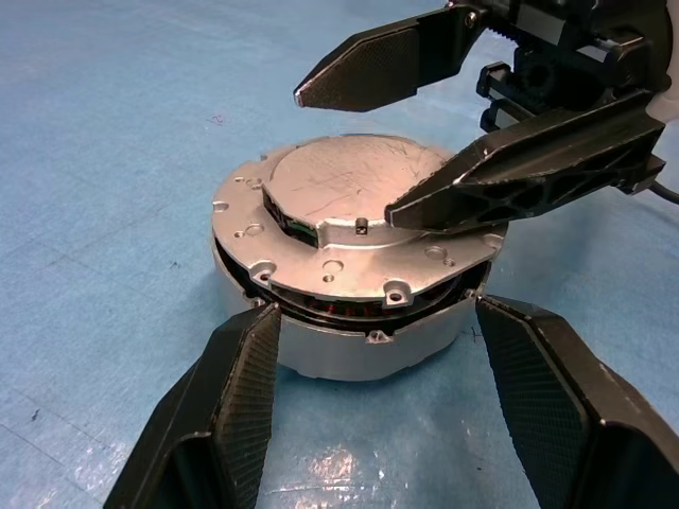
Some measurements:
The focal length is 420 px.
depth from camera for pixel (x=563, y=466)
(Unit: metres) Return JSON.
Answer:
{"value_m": 0.067}
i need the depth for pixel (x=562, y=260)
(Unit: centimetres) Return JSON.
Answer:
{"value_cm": 17.8}
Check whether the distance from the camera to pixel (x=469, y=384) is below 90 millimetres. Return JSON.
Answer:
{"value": false}
